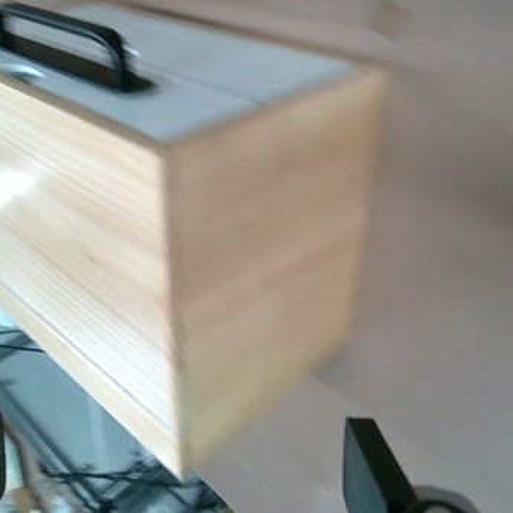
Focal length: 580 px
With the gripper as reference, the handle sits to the left.
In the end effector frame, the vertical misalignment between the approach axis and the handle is 12.3 centimetres up.
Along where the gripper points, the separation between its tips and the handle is 20.9 centimetres.
